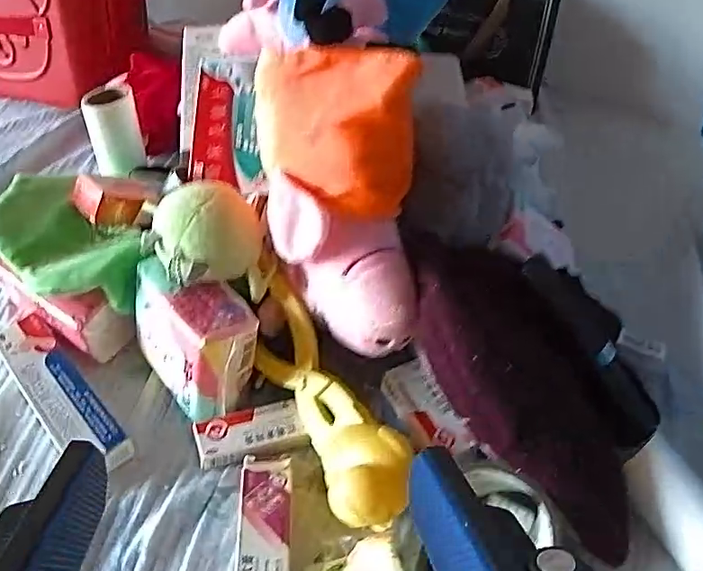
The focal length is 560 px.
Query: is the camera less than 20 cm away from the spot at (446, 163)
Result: No
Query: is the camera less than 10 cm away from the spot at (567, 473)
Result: No
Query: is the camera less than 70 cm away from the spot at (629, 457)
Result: Yes
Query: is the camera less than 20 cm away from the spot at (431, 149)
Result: No
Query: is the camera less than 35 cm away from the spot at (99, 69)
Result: No
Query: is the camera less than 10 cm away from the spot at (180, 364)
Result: No
